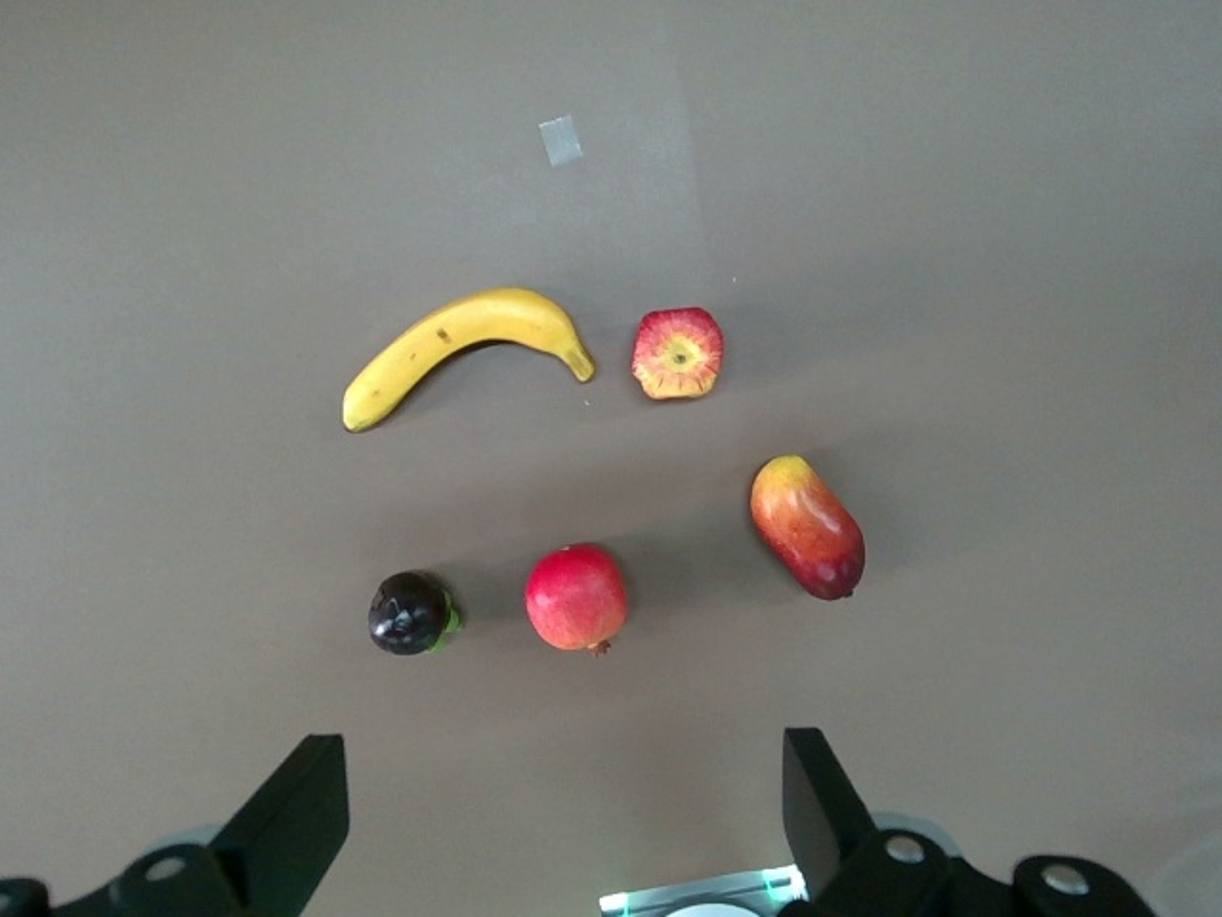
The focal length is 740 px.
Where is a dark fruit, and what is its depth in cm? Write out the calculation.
Position in the image: (409, 614)
Edge pixels: (369, 613), (453, 613)
Size in pixels = 453 - 369 = 84 px
Actual size ≈ 6.2 cm
Distance = focal length · actual size / size in pixels = 740 · 6.2 / 84 = 54.6 cm
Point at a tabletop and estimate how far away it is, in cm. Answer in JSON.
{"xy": [957, 190], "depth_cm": 54.4}
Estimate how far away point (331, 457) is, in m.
0.576
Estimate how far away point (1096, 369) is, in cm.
57.7
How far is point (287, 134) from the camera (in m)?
0.522
